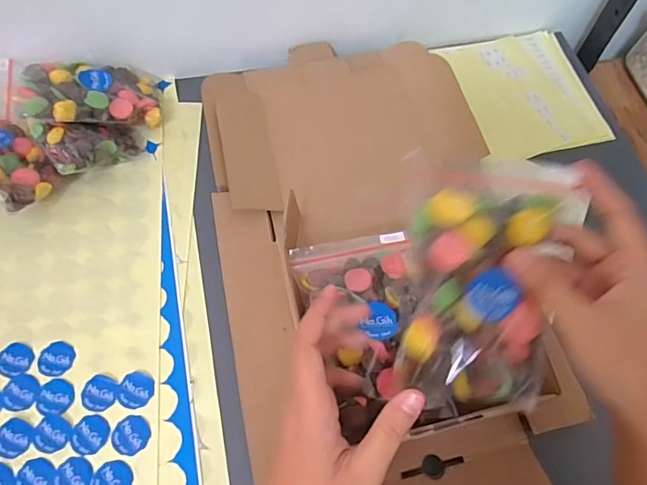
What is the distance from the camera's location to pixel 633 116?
0.561 metres

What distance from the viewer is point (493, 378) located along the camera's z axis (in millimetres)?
265

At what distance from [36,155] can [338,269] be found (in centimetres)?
31.6

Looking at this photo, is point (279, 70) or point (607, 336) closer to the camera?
point (607, 336)

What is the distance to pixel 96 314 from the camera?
1.355ft

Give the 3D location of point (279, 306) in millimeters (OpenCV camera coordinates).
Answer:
(-36, 53, 392)

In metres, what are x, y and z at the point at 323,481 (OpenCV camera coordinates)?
(0.000, 0.119, 0.232)

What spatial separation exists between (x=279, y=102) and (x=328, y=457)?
1.208 ft

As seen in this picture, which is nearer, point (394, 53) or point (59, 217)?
point (59, 217)

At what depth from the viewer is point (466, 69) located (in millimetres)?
538

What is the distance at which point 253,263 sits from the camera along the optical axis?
16.06 inches

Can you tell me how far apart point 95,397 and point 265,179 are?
23.2 centimetres

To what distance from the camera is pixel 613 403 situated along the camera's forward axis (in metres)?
0.233

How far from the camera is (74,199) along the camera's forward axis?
46.7 centimetres

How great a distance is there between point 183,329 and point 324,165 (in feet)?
0.666

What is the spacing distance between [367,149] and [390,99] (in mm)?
66

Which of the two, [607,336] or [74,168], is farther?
[74,168]

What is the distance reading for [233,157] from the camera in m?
0.440

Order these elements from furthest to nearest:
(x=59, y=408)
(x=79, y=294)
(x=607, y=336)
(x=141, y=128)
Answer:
(x=141, y=128), (x=79, y=294), (x=59, y=408), (x=607, y=336)

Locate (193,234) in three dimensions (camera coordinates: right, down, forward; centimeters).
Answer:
(-12.2, -0.8, 45.1)

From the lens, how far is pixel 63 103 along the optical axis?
44.5 cm

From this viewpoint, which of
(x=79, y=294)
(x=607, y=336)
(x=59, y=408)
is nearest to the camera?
(x=607, y=336)

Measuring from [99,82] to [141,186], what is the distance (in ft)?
0.356
